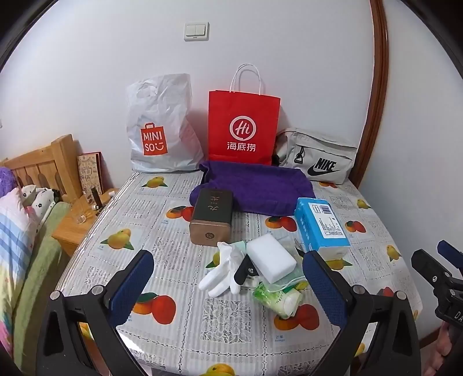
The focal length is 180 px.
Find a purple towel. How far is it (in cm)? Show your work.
Pixel: (257, 186)
Edge pixels: (200, 182), (315, 196)
Span in the image = √((315 − 200)² + (196 − 182)²) = 116 px
Physical span ≈ 34.2 cm
Depth = focal length × physical span ÷ span in the image = 180 × 34.2 ÷ 116 = 53.1 cm
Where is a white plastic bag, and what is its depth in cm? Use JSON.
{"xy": [162, 127], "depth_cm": 45.5}
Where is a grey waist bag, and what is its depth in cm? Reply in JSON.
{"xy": [318, 156], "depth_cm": 57.0}
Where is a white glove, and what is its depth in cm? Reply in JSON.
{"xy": [224, 273], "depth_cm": 26.8}
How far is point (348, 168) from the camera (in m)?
0.589
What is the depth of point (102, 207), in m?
0.654
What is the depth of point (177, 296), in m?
0.263
